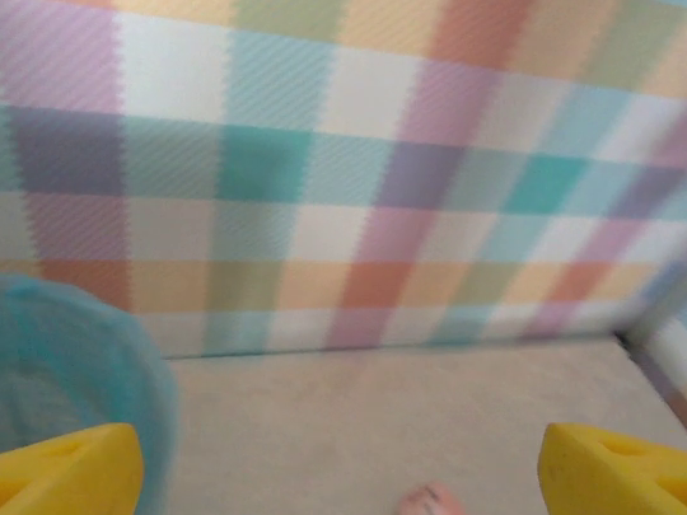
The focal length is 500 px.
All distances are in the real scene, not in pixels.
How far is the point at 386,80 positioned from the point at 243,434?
0.43 meters

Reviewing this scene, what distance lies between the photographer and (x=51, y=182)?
455 mm

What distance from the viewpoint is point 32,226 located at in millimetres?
483

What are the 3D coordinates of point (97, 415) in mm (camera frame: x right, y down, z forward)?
(-193, 124, 386)

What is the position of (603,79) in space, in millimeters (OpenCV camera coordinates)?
(275, -188, 529)

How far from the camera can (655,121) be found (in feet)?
1.94

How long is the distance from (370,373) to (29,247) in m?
0.46

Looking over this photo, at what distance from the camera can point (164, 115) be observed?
0.44 meters

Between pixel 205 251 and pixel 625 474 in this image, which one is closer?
pixel 625 474

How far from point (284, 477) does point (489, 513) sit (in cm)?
25.6

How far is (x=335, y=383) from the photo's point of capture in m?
0.69

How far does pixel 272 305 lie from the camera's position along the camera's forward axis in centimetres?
65.0

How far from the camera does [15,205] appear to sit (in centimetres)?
46.3

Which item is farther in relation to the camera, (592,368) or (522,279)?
(592,368)

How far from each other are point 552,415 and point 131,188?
65.5cm

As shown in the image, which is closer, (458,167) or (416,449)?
(458,167)

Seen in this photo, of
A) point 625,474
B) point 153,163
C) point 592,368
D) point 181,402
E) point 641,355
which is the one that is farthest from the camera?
point 641,355

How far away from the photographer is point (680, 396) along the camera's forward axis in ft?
2.84

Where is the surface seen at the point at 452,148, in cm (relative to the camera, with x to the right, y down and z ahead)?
(11.8, -11.8, 54.4)

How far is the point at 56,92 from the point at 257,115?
0.544ft

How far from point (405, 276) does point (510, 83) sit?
0.28 metres

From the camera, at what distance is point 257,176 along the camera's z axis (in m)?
0.51

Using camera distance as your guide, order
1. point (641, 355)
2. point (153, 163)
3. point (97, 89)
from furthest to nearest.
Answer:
point (641, 355)
point (153, 163)
point (97, 89)
